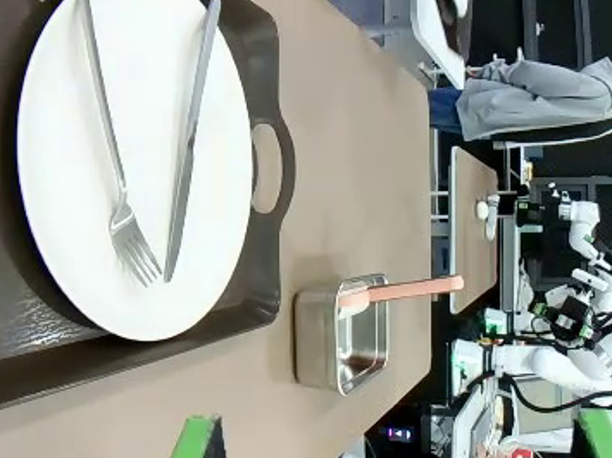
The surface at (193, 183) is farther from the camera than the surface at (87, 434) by 0.10 m.
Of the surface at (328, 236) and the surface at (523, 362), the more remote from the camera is the surface at (523, 362).
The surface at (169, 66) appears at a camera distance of 0.45 m.
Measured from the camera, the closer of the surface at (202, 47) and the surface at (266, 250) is the surface at (202, 47).
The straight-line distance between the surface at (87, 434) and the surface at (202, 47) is 0.30 m.
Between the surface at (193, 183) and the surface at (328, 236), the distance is 0.31 m.
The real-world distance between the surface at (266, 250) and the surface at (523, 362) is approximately 1.75 m.
